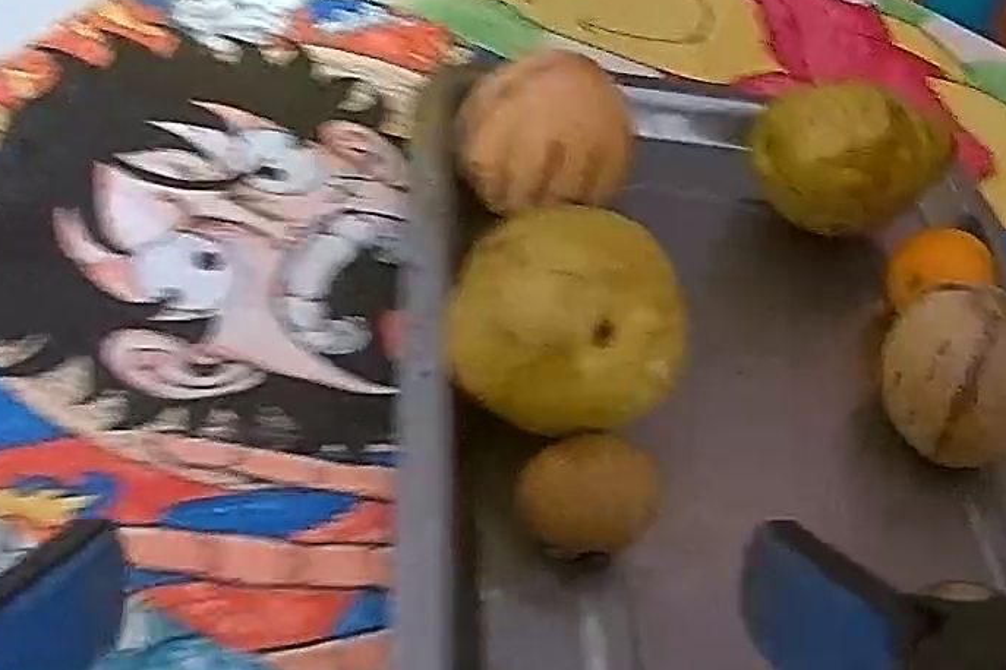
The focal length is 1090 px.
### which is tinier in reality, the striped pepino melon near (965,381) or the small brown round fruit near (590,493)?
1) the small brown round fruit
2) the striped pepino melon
1

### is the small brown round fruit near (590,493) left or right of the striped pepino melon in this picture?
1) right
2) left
2

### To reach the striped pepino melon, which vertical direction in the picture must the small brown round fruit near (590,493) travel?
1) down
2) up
2

